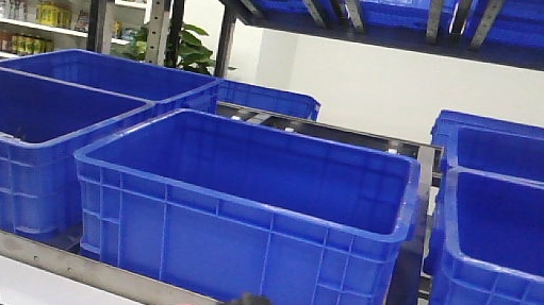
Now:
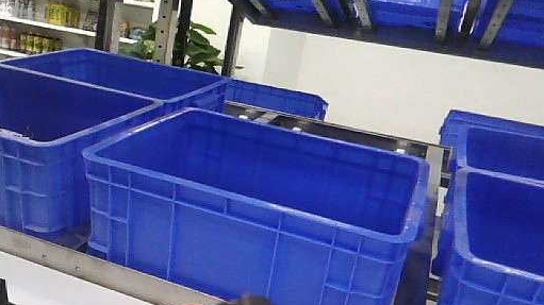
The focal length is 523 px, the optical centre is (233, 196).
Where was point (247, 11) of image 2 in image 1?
[239, 12]
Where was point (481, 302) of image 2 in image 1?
[472, 300]
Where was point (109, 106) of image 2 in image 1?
[100, 107]
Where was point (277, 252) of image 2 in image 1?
[269, 252]
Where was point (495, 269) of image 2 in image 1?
[485, 268]
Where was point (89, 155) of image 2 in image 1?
[81, 156]
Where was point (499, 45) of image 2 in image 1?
[490, 45]
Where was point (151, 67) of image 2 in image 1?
[143, 68]
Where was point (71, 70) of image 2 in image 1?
[63, 71]
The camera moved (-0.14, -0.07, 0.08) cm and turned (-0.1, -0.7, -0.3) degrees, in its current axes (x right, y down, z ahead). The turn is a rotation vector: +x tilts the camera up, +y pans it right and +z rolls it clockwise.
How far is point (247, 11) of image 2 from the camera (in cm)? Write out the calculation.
Same point in image 1: (239, 12)
Lens distortion: small
With the camera's turn undone = (239, 12) rotated by (0.1, 0.7, 0.3) degrees = (246, 11)
Parallax in x = 246 - 247 = -1 px, too small to triangulate
Estimated depth: about 236.5 cm
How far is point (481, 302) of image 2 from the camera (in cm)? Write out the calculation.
Same point in image 1: (472, 300)
Lens distortion: small
With the camera's turn undone = (472, 300) rotated by (0.1, 0.7, 0.3) degrees = (479, 301)
Parallax in x = 479 - 481 = -2 px, too small to triangulate
Estimated depth: about 55.3 cm
